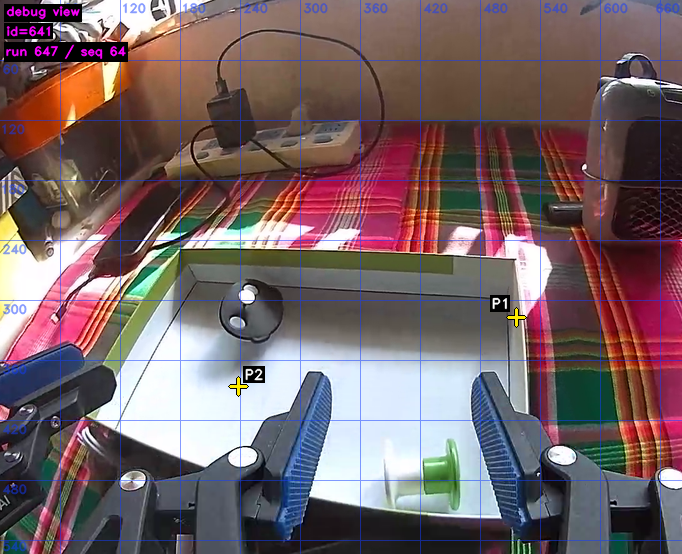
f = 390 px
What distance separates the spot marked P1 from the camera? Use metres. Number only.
0.195
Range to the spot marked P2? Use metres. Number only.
0.222
